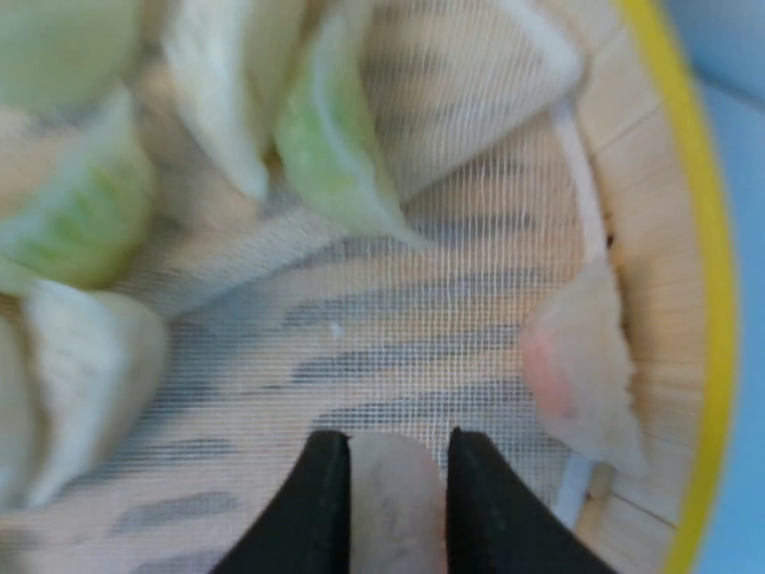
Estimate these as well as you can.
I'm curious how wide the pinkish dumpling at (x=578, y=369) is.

2.4 cm

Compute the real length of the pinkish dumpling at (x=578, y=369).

4.0 cm

